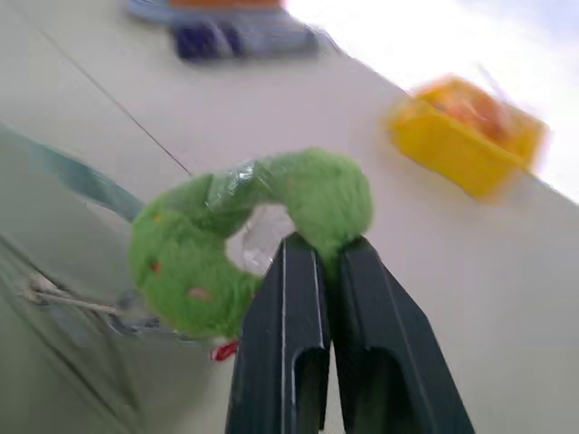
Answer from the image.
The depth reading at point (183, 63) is 492 mm.
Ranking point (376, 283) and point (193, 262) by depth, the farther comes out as point (193, 262).
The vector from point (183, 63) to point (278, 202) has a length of 466 mm.
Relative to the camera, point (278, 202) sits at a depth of 99 mm.
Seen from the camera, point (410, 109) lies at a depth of 441 mm.
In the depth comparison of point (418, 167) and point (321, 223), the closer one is point (321, 223).
